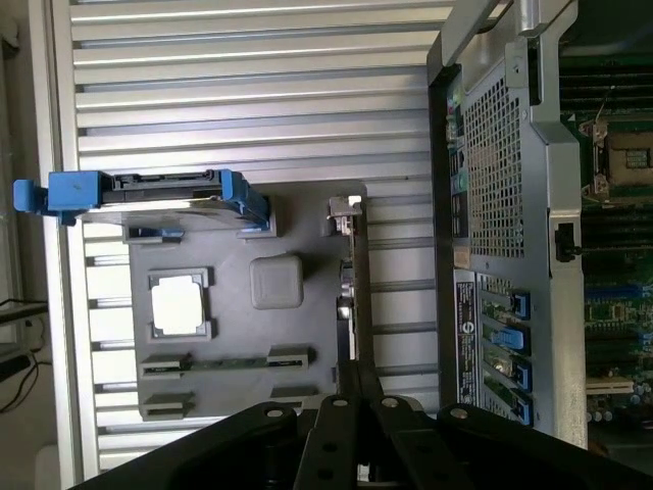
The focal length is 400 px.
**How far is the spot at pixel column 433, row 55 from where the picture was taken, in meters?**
0.339 meters.

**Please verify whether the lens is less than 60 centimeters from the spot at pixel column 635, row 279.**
Yes.

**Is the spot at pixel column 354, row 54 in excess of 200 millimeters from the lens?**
Yes.

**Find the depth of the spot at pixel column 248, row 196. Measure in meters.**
0.242 meters.

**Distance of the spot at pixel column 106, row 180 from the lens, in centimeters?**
21.5 centimeters.

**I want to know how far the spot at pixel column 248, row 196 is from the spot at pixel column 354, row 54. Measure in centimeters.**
20.7 centimeters.

